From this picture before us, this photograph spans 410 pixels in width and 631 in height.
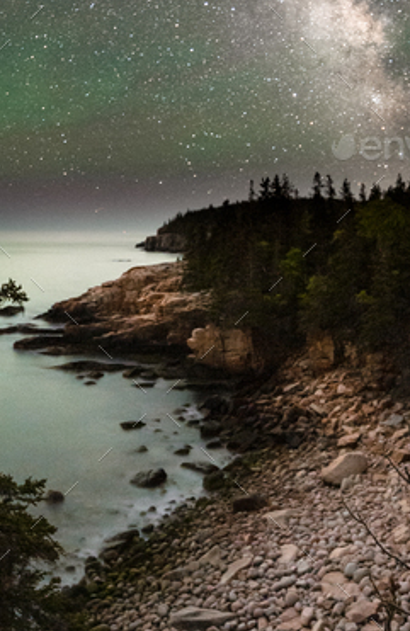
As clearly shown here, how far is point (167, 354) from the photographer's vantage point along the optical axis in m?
40.2

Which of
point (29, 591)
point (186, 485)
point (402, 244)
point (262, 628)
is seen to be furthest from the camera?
point (402, 244)

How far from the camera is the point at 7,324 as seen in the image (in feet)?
144

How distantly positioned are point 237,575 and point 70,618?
8340 mm

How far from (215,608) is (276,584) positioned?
146 cm

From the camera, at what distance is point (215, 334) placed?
1464 inches

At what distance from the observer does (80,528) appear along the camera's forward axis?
19612 mm

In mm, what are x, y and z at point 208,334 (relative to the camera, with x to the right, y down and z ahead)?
(64, 658, 37509)

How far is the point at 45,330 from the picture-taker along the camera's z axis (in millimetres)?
42760

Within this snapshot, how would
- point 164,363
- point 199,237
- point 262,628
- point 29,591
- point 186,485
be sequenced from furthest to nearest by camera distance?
point 199,237 > point 164,363 > point 186,485 > point 262,628 > point 29,591

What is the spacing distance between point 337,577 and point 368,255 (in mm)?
18660

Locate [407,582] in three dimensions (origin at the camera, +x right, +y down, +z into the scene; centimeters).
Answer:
(411, 520, 1501)

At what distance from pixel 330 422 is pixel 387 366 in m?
3.51

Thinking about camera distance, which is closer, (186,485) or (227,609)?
(227,609)

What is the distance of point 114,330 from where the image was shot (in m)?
41.1

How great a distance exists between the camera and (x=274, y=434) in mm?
26138

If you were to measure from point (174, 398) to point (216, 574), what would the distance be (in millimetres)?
16463

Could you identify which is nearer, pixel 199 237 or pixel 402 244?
pixel 402 244

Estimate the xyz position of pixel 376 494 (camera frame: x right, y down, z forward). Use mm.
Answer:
(4601, 4498, 19017)

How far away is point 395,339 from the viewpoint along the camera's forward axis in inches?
1062

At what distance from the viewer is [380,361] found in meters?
27.2

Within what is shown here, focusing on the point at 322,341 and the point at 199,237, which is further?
the point at 199,237

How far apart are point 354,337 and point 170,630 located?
18.3m
